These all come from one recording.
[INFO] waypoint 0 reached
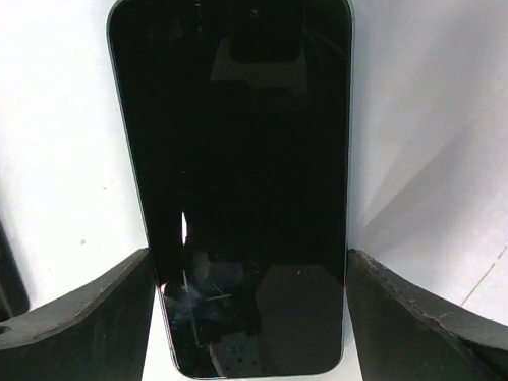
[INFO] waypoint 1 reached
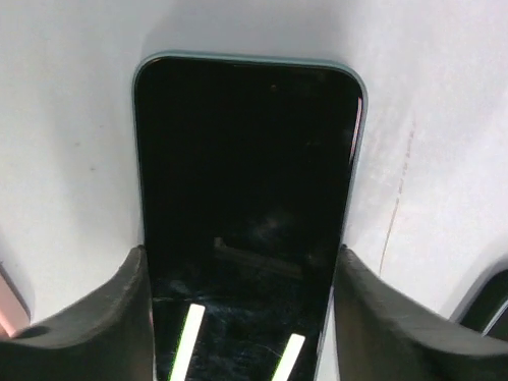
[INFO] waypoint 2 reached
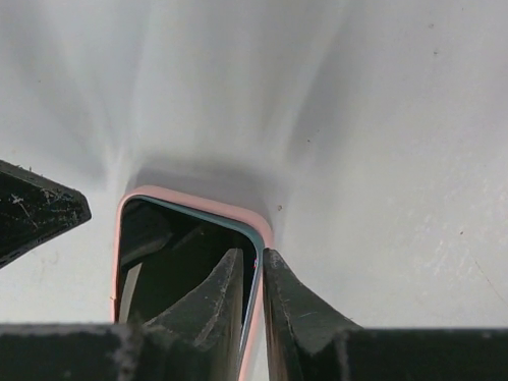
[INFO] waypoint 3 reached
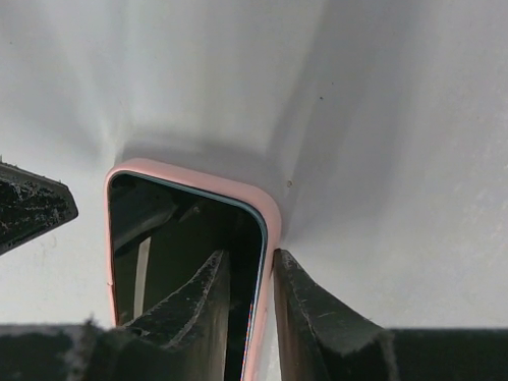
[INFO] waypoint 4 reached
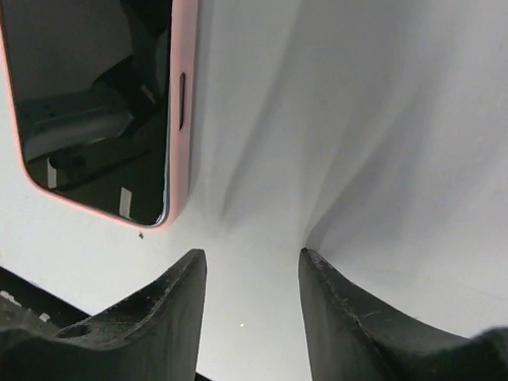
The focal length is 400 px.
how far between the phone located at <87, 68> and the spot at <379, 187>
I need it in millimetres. 110 millimeters
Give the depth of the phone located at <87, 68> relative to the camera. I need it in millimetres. 144 millimeters
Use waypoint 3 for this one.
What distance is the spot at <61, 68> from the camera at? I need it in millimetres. 174 millimeters
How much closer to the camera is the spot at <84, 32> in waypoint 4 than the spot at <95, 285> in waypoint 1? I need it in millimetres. 22 millimeters
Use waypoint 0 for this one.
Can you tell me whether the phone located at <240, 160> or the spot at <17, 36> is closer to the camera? the phone located at <240, 160>
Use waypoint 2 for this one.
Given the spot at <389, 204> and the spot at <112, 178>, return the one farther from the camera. the spot at <112, 178>
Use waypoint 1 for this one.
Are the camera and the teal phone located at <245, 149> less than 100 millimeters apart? no
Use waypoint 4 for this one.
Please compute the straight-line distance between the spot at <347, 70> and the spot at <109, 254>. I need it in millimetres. 138 millimeters
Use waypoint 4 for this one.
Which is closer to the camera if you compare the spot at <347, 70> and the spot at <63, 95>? the spot at <347, 70>
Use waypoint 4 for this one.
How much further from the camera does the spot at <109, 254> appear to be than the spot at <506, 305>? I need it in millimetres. 59 millimeters
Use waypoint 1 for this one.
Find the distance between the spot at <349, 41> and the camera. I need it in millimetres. 125 millimeters
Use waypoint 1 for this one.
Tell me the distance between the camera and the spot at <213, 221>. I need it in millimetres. 141 millimeters
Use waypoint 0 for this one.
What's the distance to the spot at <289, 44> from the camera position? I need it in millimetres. 128 millimeters
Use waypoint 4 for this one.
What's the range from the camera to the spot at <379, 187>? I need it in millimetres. 136 millimeters
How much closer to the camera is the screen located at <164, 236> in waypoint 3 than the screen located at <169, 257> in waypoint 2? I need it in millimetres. 26 millimeters
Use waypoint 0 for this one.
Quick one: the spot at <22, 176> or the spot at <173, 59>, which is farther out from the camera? the spot at <22, 176>
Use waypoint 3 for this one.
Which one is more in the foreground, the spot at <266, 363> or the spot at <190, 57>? the spot at <190, 57>
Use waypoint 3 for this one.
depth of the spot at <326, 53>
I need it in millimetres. 132 millimeters
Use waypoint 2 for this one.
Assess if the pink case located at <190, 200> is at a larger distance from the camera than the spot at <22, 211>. yes
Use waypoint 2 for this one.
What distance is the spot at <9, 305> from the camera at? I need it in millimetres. 247 millimeters
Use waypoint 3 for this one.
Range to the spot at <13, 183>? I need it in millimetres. 134 millimeters
